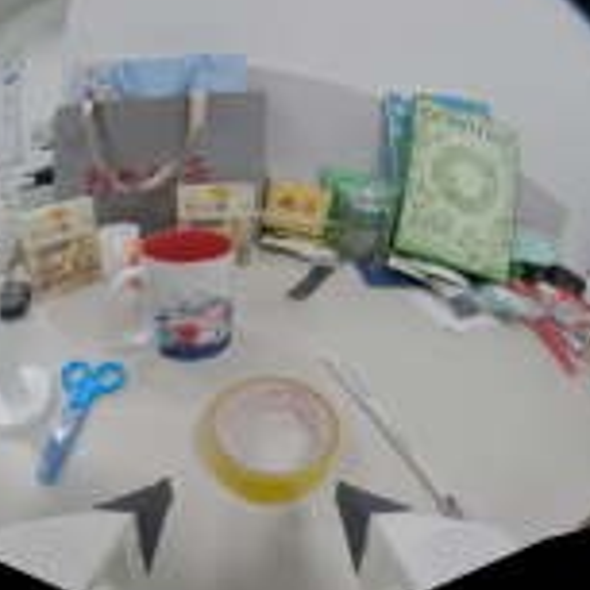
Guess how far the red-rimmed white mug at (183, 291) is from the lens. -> 9.8 inches
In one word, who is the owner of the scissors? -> Unknown
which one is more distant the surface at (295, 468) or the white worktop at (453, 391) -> The white worktop at (453, 391)
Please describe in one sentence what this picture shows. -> The picture shows a cluttered pale desk with a mug, a roll of yellow tape, blue scissors and a slim white stick in front of bags, boxes and other items, with two gripper jaws visible at the bottom edge.
